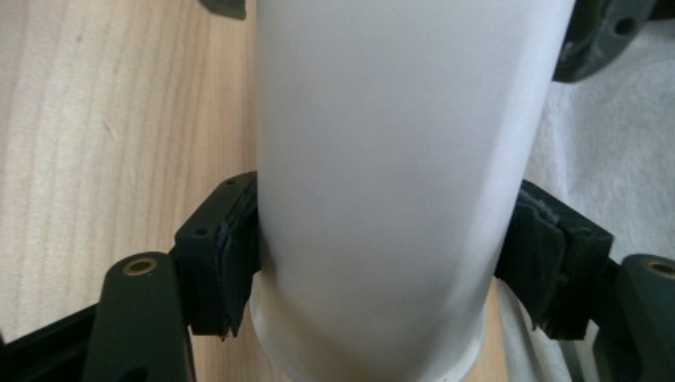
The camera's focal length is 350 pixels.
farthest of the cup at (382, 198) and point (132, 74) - Point (132, 74)
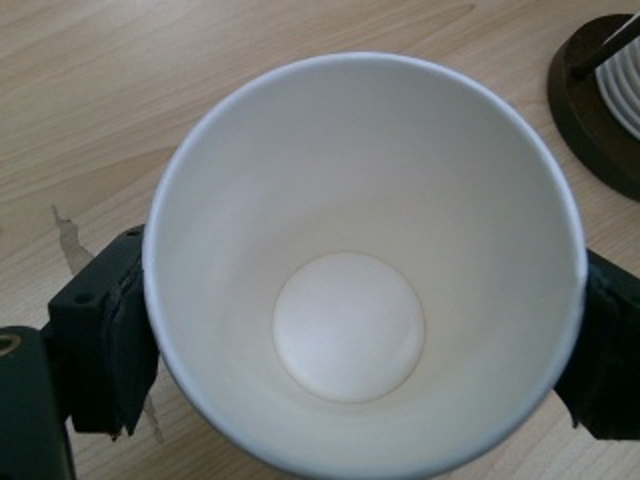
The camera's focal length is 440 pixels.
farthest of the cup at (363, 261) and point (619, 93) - Point (619, 93)
